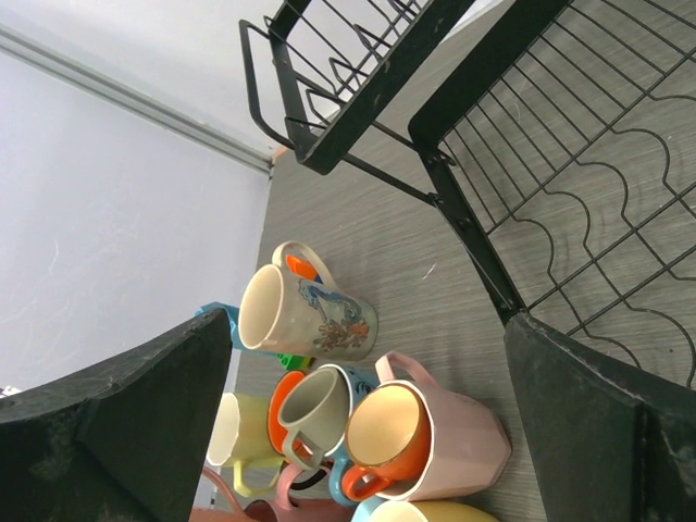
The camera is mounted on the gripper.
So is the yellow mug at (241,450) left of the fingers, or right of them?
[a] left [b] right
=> a
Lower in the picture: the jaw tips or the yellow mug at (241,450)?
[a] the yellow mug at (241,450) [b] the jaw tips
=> a
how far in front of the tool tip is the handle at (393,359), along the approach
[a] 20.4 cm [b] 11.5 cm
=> b
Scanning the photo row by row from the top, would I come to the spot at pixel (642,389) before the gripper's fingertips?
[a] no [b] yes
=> a
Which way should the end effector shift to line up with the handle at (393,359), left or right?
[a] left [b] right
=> b
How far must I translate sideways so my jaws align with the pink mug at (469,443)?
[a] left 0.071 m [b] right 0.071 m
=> b
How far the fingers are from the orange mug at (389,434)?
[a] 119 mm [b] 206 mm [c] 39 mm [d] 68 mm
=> b
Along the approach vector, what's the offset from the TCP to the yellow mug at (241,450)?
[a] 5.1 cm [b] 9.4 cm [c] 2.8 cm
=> b
